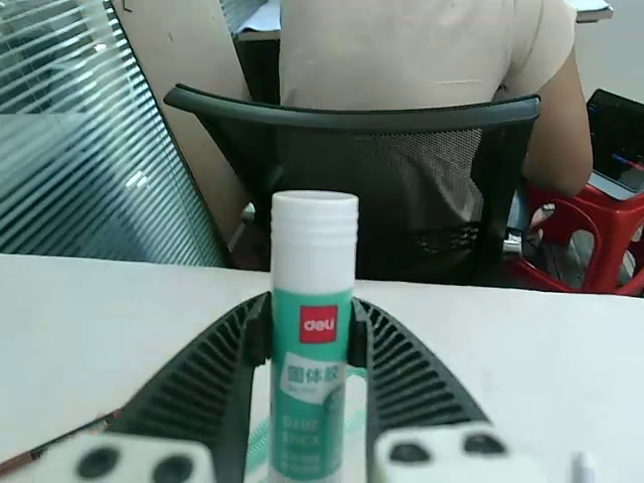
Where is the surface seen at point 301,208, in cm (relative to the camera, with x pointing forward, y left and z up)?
(12.3, 0.8, 0.9)

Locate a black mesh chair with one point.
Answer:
(354,188)

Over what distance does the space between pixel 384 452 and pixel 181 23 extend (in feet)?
3.94

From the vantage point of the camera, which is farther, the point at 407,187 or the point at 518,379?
the point at 407,187

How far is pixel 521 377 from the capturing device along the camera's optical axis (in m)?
0.43

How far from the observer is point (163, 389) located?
3.71 inches

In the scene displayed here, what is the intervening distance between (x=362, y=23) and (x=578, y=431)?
19.77 inches

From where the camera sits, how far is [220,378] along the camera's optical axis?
100 millimetres

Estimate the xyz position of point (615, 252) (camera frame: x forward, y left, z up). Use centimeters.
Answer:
(100.2, -62.3, -2.2)

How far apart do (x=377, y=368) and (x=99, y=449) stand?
5.7 centimetres

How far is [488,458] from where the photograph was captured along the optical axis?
7.4cm

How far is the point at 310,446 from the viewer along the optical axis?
13.2 centimetres

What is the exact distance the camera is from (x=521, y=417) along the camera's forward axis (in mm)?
398

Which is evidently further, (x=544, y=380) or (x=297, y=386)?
(x=544, y=380)

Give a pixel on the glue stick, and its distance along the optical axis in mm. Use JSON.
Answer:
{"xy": [313, 243], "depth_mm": 124}

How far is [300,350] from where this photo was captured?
127 millimetres

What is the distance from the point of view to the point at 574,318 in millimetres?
470

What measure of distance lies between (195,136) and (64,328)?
0.78 metres

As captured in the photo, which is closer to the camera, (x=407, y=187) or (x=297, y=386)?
(x=297, y=386)
